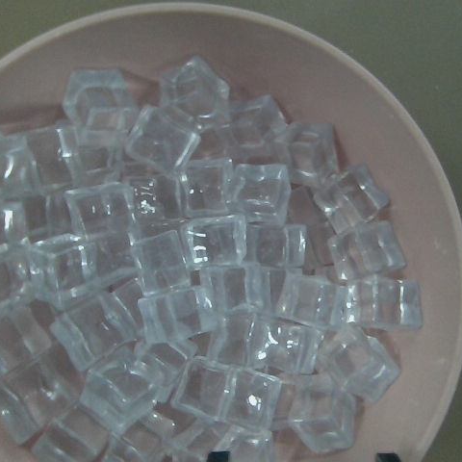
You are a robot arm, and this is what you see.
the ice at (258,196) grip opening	29 millimeters
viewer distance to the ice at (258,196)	215 millimeters
